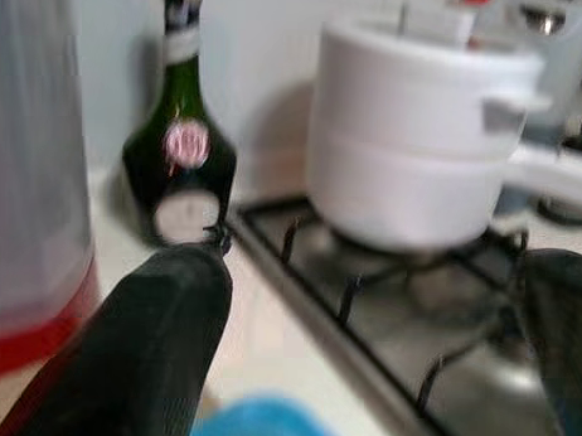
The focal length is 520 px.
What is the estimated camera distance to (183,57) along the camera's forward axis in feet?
1.37

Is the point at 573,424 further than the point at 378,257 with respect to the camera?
No

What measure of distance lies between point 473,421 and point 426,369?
0.05m

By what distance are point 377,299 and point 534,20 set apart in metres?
0.36

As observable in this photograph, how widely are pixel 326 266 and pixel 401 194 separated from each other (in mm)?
105

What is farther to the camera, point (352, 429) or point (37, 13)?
point (352, 429)

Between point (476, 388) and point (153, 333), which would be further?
point (476, 388)

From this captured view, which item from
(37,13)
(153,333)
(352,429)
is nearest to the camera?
(153,333)

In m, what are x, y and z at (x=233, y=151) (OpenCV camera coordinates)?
(-0.051, -0.060, 0.475)

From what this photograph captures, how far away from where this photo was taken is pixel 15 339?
318 mm

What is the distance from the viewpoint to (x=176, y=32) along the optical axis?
1.332ft

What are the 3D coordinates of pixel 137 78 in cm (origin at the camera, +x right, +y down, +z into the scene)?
(-14.1, -12.9, 49.1)

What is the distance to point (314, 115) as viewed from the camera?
0.45 meters

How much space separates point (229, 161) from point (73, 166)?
0.16 meters

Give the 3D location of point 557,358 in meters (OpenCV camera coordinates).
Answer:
(0.043, 0.023, 0.081)

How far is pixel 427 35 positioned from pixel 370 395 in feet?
0.94

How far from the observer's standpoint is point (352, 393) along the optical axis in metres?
0.36

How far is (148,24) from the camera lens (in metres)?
0.47

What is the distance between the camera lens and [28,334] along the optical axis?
1.057ft

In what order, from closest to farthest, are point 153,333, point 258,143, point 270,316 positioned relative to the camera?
point 153,333 < point 270,316 < point 258,143

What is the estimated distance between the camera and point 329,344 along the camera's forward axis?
0.39 meters

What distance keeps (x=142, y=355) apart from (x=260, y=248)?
42.4 cm

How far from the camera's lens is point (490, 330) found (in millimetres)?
401
